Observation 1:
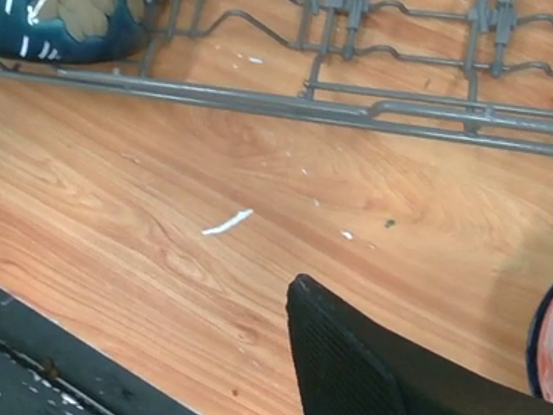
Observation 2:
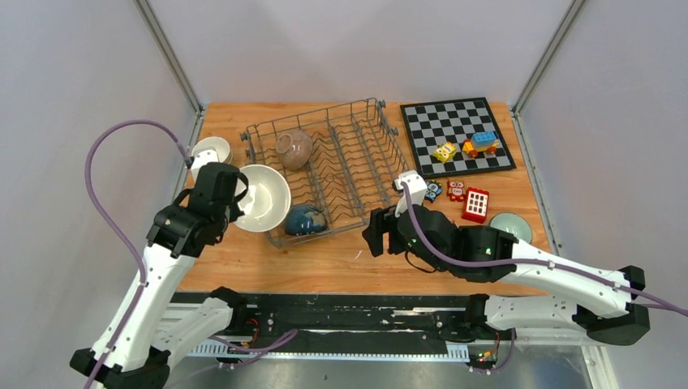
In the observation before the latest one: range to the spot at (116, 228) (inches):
16
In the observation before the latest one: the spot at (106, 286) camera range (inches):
16
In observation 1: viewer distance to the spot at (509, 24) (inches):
15
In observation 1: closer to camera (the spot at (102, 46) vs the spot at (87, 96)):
spot at (102, 46)
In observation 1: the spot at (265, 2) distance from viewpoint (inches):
16
